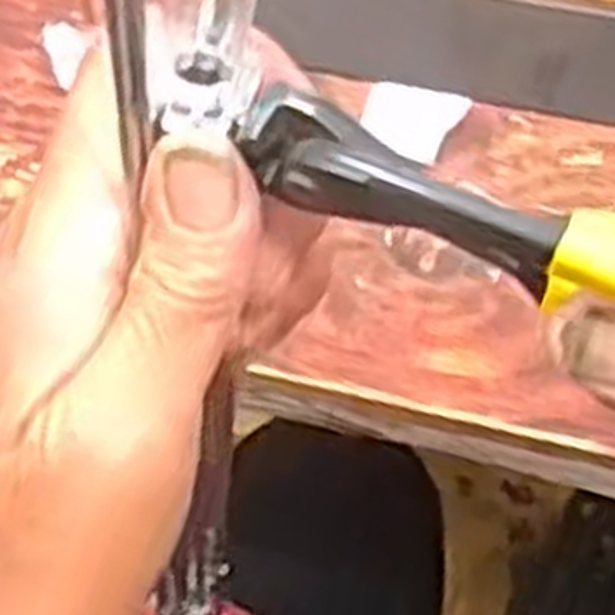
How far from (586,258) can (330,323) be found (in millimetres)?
225

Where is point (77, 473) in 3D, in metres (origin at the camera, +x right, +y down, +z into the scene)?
(-0.040, 0.028, 0.246)

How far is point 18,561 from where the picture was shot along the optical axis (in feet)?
0.827

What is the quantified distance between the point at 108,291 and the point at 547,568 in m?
0.889

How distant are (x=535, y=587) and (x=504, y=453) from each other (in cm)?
65.9

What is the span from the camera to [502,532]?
3.579ft

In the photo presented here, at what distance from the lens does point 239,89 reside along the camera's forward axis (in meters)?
0.250

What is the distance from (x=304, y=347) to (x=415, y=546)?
0.924 ft

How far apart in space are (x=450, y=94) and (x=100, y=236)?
250 millimetres

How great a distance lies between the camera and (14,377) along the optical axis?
251 mm

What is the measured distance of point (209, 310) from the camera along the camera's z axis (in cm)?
25.2

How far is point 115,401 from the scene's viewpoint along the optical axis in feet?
0.814

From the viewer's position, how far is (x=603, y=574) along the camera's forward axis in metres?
1.084

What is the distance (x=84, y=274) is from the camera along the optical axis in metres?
0.254

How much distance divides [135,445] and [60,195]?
0.048 metres

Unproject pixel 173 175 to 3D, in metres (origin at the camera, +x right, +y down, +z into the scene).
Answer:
(-0.024, -0.024, 0.248)

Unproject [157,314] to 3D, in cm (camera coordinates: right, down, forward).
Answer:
(-2.7, 0.1, 25.1)

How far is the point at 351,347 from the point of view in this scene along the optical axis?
1.461ft
